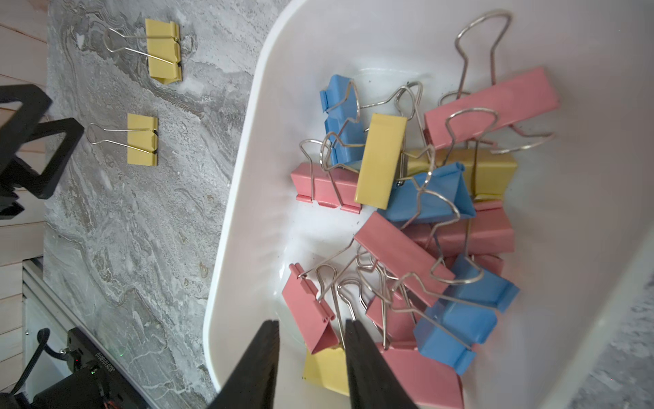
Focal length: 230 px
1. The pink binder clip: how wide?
24 millimeters
